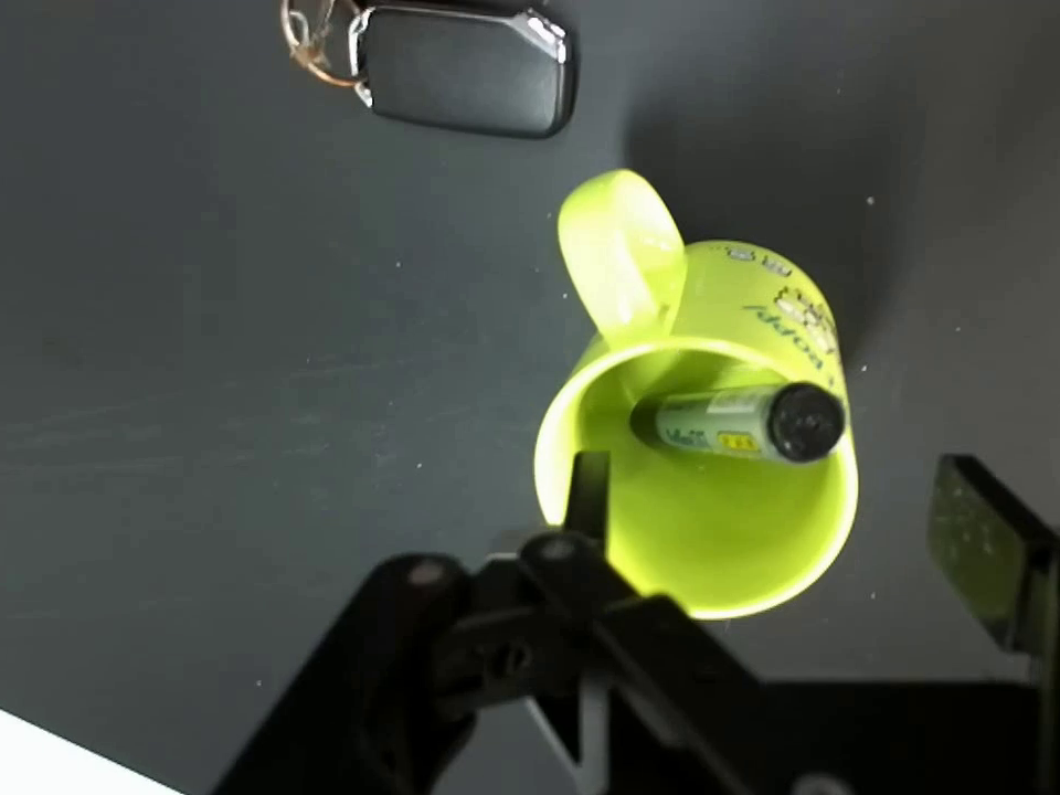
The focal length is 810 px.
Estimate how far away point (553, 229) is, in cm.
29.2
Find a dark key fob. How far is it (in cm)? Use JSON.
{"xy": [460, 70], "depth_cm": 26.0}
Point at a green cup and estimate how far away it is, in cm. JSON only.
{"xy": [710, 313], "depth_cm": 21.1}
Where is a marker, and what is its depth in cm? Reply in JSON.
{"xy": [770, 423], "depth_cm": 18.3}
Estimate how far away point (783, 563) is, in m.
0.232
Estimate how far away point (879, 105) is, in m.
0.255
